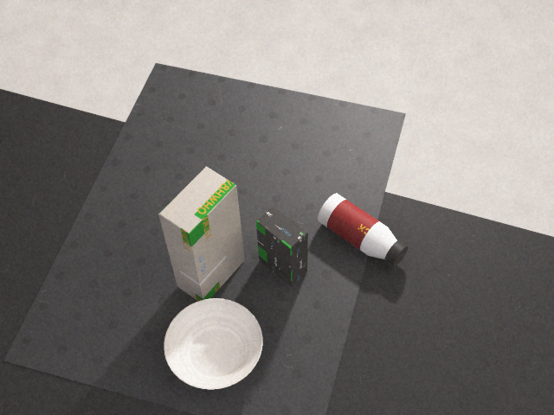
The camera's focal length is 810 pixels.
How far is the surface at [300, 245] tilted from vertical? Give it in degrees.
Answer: 1
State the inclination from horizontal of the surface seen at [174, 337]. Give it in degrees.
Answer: 50
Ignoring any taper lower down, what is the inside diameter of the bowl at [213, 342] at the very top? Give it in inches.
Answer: 4.3
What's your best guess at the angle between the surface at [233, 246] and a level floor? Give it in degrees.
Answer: 90
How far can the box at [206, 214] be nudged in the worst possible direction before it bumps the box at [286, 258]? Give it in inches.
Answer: 0.7
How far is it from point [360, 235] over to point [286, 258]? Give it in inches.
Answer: 4.1
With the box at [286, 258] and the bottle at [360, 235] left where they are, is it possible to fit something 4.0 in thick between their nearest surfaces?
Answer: no
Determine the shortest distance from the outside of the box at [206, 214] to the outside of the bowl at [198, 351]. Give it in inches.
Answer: 0.4
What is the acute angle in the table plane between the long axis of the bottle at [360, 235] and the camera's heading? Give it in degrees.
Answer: 47
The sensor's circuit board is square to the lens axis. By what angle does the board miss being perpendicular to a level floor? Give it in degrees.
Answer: 56
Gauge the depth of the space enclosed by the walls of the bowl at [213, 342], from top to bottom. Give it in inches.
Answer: 1.2
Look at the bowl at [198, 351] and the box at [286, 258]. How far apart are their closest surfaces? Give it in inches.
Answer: 2.7
